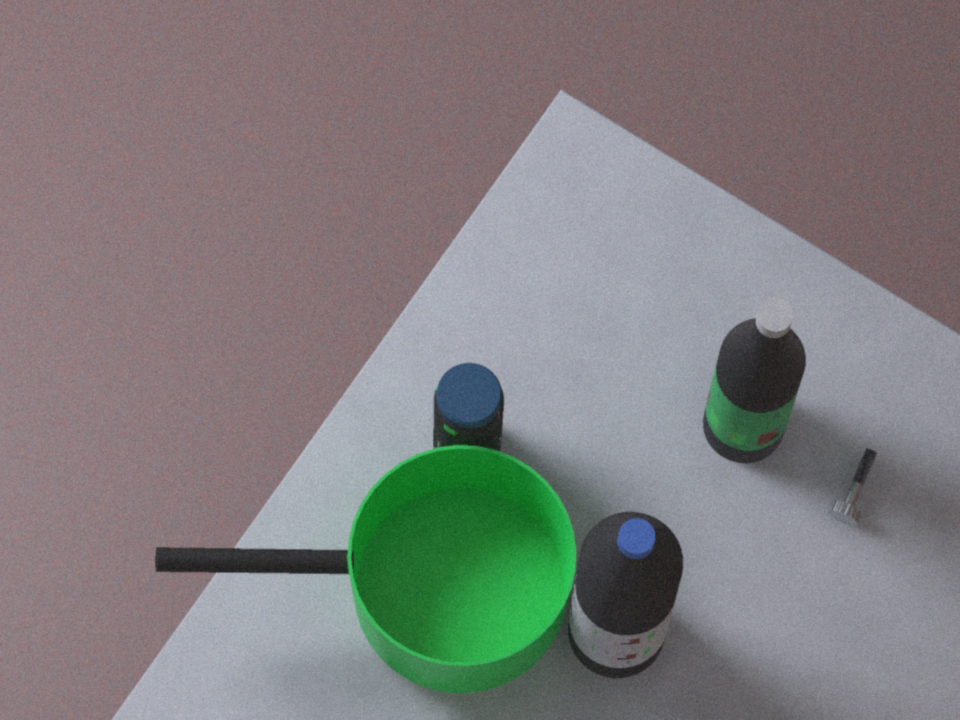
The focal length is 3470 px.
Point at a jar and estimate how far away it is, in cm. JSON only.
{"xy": [468, 408], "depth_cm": 304.1}
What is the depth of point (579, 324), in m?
3.229
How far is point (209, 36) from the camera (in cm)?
412.9
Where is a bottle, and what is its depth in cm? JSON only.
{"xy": [624, 594], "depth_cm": 288.6}
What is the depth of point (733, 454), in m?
3.168
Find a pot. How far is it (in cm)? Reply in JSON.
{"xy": [441, 567], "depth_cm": 314.7}
